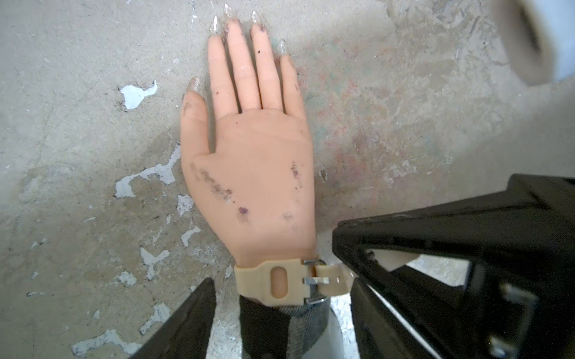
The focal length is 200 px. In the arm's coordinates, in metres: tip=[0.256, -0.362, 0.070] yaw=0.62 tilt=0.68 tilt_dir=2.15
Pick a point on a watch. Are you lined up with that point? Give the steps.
Watch: at (280, 281)
Where the gripper would land if lowered straight down: (285, 285)
Error right in the image ~ -0.002 m
Error up in the image ~ 0.002 m
Image right, in the arm's axes = (cos(yaw), sin(yaw)) = (cos(0.62), sin(0.62)) = (0.814, 0.581)
Image up, in the arm's axes = (-sin(yaw), cos(yaw)) = (-0.581, 0.814)
Move = error right * image right + error up * image up = -0.002 * (0.814, 0.581) + 0.002 * (-0.581, 0.814) = (-0.003, 0.000) m
Target = tip + move = (0.256, -0.362) + (-0.003, 0.000) = (0.253, -0.362) m
Distance to move = sqrt((-0.003)**2 + 0.000**2) = 0.003 m
Lined up (within 0.02 m)? 0.003 < 0.02, so yes
